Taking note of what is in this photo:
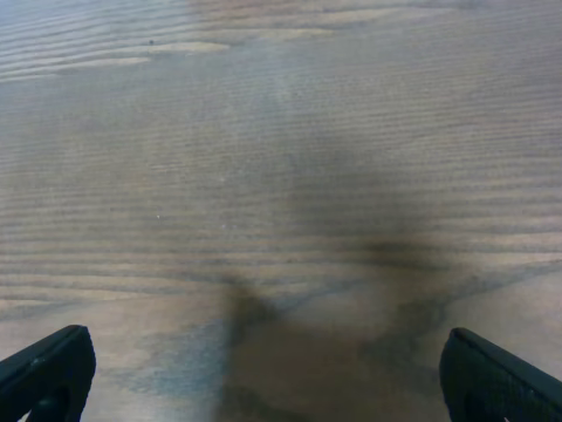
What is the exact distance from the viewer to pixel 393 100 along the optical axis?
23.2cm

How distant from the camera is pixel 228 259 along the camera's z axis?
0.641 ft

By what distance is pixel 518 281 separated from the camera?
173 millimetres

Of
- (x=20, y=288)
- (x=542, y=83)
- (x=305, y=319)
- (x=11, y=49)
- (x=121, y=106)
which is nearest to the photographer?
(x=305, y=319)

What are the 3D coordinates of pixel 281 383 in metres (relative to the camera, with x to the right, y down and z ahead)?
(0.000, 0.075, 0.165)

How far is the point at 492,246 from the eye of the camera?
182 mm

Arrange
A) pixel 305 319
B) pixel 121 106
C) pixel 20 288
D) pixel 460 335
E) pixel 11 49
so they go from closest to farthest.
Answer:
1. pixel 460 335
2. pixel 305 319
3. pixel 20 288
4. pixel 121 106
5. pixel 11 49

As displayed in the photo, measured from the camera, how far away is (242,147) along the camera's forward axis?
0.752 ft

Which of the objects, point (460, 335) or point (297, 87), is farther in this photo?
point (297, 87)

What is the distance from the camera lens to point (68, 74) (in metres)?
0.284

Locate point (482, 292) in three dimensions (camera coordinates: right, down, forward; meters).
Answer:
(0.090, 0.036, 0.173)

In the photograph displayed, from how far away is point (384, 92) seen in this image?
236mm

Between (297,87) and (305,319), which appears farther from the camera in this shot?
(297,87)

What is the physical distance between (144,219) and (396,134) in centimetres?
15.1

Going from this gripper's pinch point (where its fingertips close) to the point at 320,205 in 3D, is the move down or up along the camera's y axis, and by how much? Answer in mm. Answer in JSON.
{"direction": "up", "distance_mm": 37}

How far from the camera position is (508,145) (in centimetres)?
20.7

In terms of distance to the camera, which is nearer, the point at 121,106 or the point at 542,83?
the point at 542,83

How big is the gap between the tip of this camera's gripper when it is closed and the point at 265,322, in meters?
0.085

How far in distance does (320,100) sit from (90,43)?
7.87 inches

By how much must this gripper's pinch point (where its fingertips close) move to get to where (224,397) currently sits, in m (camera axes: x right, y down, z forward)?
(-0.019, 0.048, 0.070)

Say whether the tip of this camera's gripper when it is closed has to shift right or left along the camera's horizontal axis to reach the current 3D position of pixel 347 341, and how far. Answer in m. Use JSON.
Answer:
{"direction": "right", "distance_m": 0.035}

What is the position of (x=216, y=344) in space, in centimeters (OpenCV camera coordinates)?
(-3.0, 6.2, 17.6)

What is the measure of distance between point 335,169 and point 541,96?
0.406 feet

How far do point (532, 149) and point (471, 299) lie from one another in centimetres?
9.2

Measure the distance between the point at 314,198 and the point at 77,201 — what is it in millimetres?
143

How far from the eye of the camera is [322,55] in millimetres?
257

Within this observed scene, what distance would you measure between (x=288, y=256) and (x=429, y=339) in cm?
7.3
